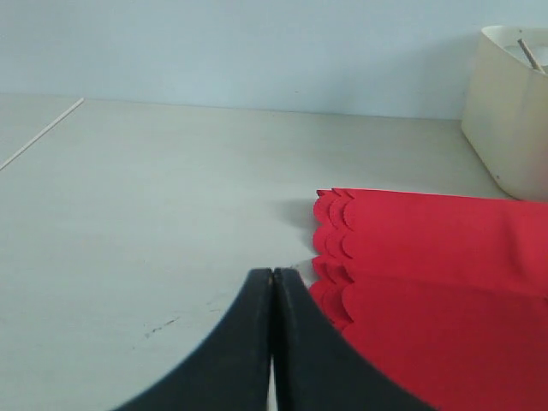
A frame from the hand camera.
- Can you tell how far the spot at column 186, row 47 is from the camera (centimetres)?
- Its depth is about 63.9 centimetres.
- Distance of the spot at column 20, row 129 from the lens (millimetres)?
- The spot at column 20, row 129 sits about 607 millimetres away.
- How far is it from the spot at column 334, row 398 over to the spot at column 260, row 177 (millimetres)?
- About 455 millimetres apart.
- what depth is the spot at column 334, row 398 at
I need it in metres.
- I'd estimate 0.060 metres.
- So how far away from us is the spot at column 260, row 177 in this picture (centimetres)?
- Roughly 51.3 centimetres from the viewpoint.
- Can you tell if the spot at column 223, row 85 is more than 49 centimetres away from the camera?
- yes
